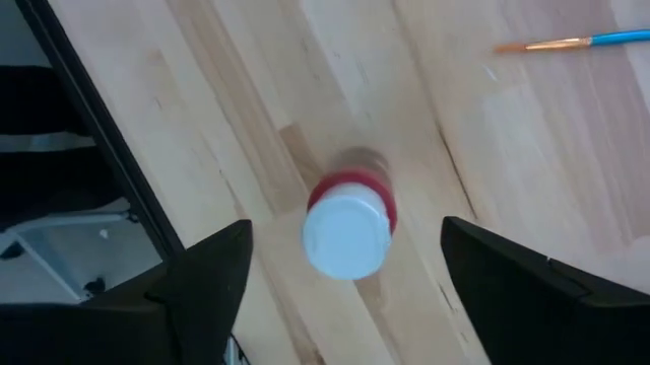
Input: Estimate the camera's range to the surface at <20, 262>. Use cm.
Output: 127 cm
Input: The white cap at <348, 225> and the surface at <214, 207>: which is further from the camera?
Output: the surface at <214, 207>
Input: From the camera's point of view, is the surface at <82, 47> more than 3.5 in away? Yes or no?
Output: yes
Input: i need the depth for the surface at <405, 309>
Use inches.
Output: 8 in
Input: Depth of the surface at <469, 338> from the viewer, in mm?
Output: 203 mm
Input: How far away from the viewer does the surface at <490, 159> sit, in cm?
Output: 18 cm
